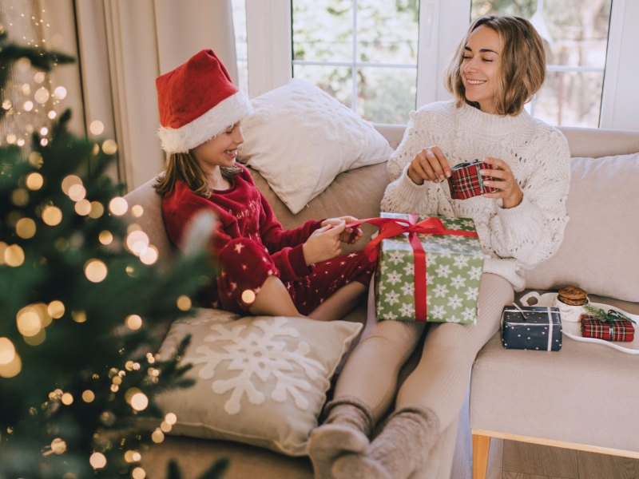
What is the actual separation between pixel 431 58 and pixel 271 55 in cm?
73

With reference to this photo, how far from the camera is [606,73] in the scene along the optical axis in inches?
102

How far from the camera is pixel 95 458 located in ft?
2.63

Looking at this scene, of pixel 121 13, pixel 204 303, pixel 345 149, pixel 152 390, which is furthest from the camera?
pixel 121 13

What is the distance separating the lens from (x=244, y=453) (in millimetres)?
1274

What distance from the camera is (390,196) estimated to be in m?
2.01

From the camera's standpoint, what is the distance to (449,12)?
105 inches

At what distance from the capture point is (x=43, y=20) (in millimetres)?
2609

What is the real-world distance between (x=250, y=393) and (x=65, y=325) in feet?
2.13

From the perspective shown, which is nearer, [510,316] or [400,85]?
[510,316]

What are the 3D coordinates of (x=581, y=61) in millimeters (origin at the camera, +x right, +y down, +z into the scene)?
(1095, -742, 2629)

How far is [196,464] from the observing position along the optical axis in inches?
49.3

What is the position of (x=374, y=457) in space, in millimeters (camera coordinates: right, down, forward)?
(97, 385, 1115)

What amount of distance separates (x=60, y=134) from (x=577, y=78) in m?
2.44

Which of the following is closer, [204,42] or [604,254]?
[604,254]

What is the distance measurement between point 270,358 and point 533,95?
1197 mm

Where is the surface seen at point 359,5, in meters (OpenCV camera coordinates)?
(0.18, -1.03, 2.79)

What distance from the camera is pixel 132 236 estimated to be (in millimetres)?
805

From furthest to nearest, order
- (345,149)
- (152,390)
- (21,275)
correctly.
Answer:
(345,149) > (152,390) > (21,275)

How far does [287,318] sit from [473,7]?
71.2 inches

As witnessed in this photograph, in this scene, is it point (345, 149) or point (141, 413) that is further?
point (345, 149)

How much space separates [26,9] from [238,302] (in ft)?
5.91

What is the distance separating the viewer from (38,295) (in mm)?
688
